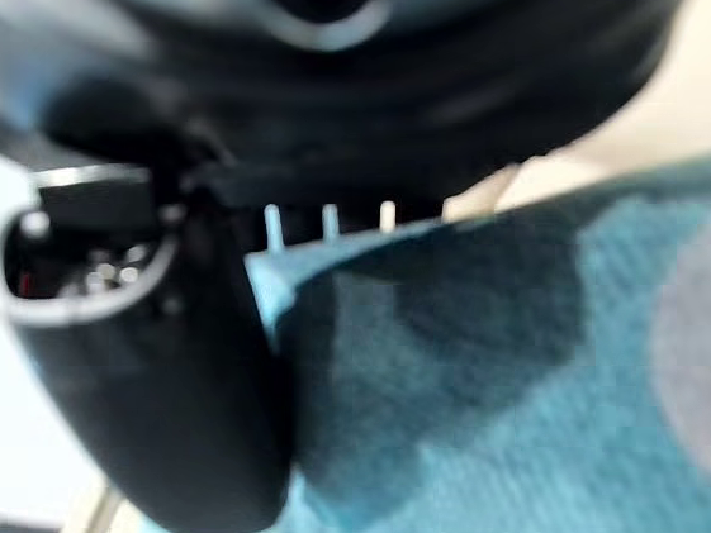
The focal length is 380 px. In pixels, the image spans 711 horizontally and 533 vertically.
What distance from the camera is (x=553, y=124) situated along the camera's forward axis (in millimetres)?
82

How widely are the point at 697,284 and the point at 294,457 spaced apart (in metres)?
0.097

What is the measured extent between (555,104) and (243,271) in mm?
69

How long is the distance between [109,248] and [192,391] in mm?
28

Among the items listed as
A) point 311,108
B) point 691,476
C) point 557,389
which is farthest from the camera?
point 557,389

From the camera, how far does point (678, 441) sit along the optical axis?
8.4 cm

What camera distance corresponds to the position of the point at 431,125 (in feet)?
0.253

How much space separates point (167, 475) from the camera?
0.074 m

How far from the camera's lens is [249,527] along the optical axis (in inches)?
3.37

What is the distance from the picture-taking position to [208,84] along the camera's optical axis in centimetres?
5.0

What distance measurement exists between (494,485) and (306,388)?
48 millimetres

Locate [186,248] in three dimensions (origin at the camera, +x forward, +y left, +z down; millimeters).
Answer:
(61, 27, -3)

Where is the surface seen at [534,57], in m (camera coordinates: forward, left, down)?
(0.051, -0.023, -0.027)

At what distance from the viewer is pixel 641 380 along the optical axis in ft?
0.290

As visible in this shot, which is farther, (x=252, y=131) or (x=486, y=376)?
(x=486, y=376)

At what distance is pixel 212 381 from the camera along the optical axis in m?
0.068

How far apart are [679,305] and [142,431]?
0.370ft

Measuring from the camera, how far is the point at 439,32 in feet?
0.154

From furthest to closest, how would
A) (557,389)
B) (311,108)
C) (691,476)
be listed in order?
1. (557,389)
2. (691,476)
3. (311,108)

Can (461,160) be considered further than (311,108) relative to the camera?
Yes

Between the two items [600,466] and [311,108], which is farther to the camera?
[600,466]

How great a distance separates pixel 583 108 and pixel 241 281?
76mm

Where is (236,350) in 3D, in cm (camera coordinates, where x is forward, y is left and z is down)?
(7.0, 2.2, 1.6)
